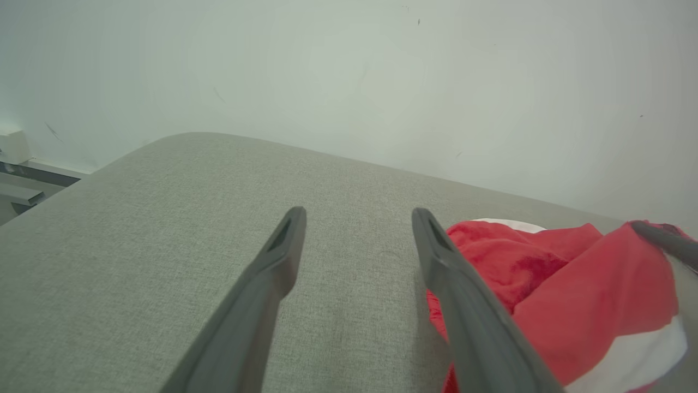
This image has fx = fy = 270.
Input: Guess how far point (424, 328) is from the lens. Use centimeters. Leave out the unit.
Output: 20.4
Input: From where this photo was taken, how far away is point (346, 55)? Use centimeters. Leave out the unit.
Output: 54.1
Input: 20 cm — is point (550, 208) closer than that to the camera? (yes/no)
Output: No.
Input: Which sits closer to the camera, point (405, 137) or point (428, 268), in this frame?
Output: point (428, 268)
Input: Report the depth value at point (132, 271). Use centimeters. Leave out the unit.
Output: 20.3
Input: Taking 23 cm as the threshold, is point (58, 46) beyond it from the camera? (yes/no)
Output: Yes.
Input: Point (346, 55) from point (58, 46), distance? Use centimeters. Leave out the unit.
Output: 63.8
